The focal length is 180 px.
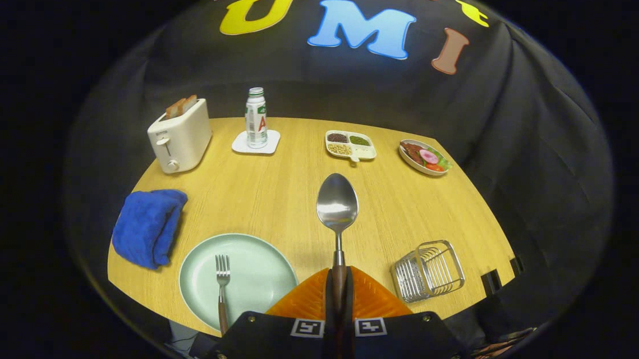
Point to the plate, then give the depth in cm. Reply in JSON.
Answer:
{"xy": [257, 258], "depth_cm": 26.8}

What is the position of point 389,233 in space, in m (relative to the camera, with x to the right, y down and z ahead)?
(0.146, 0.129, 0.352)

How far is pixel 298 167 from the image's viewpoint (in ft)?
1.56

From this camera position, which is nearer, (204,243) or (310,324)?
(310,324)

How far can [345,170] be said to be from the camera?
50.0cm

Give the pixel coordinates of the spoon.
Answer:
(337, 204)

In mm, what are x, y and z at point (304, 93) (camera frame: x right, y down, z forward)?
(-61, -348, 581)

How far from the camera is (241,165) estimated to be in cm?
44.6

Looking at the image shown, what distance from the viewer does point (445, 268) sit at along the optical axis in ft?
0.89

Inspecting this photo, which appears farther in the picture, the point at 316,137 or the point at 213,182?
the point at 316,137

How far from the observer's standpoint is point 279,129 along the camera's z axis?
2.028ft

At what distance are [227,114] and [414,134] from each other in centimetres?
80.2

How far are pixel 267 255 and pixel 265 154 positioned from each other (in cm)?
31.9

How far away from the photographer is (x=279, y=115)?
25.70 inches

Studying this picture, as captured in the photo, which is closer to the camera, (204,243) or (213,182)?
(204,243)

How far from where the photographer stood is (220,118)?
0.63 m

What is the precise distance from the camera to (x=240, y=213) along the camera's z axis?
0.34m

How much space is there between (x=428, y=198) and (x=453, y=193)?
0.431 feet

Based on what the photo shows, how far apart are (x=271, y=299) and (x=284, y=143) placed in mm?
473
